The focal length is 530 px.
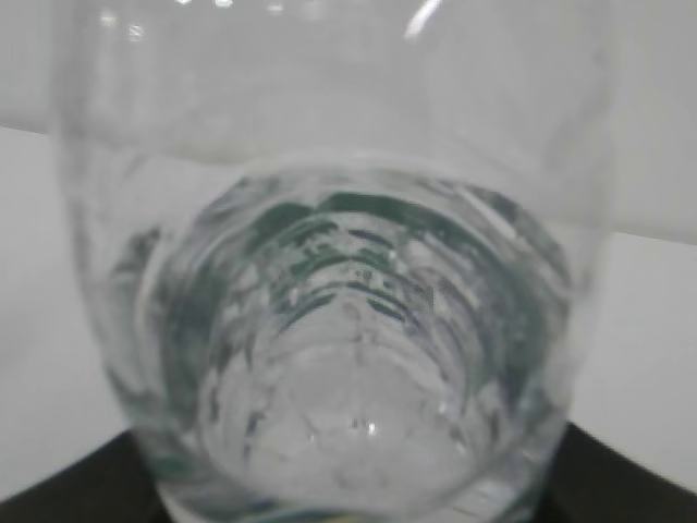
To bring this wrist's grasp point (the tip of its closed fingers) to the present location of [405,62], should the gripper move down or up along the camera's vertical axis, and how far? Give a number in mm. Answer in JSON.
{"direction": "up", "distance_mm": 153}

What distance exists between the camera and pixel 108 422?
0.887 ft

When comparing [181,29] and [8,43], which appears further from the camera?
[8,43]

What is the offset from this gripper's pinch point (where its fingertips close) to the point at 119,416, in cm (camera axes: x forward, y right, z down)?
(15.3, -11.7, 6.4)

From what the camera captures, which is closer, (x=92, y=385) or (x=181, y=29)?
(x=92, y=385)

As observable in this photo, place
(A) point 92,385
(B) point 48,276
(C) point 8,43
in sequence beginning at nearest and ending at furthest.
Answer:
1. (A) point 92,385
2. (B) point 48,276
3. (C) point 8,43

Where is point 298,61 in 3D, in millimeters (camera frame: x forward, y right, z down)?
(389, -38, -131)

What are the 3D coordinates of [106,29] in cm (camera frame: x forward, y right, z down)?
(40.8, -18.5, -16.0)

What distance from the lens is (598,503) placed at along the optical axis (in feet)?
0.199

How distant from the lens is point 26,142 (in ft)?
1.837

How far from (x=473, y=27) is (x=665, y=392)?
0.253 meters

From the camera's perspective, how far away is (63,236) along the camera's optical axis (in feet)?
1.348

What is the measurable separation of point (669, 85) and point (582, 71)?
0.064m

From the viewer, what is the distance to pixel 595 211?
17.10 inches

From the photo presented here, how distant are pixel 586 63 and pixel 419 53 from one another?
11.6 centimetres

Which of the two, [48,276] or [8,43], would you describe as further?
[8,43]

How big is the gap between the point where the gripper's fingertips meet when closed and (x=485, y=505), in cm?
4.4

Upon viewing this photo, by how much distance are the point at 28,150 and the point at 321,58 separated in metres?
0.343

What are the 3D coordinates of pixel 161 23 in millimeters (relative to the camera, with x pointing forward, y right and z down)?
(396, -139, -160)

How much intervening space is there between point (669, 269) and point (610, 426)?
0.172 m

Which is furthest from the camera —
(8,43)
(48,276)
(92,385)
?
(8,43)

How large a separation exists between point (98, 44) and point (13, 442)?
295mm

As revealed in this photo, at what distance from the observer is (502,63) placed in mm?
373

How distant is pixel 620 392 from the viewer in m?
0.295

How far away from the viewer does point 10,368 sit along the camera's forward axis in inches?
11.75

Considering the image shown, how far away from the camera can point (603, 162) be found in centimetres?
42.4

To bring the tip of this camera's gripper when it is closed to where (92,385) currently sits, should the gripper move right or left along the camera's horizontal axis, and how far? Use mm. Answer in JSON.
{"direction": "left", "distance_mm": 138}
